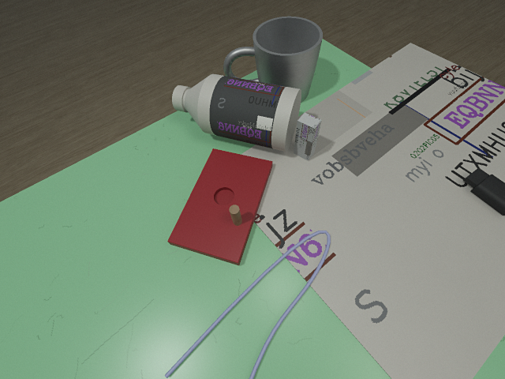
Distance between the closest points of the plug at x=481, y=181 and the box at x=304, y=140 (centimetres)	15.4 centimeters
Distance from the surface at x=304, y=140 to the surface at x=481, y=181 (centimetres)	18.0 centimeters
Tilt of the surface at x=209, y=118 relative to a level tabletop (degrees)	69°
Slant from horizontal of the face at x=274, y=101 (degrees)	18°
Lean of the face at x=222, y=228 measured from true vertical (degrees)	90°
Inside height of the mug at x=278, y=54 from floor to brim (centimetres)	7.5 centimeters
